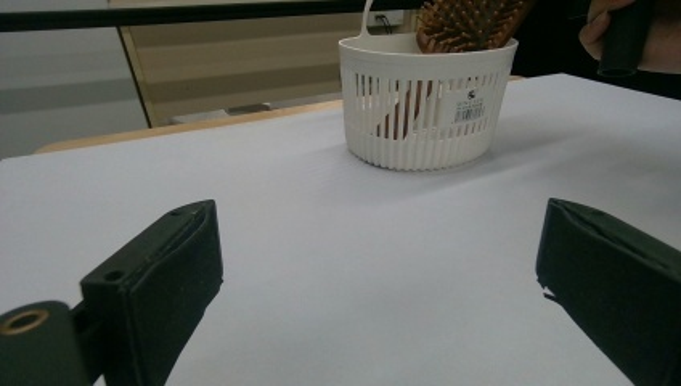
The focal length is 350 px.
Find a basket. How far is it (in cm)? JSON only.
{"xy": [421, 100], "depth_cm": 27.5}
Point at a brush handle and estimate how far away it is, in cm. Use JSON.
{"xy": [630, 24], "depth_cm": 25.6}
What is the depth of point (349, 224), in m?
0.250
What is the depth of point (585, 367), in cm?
15.5
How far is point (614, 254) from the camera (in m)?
0.068
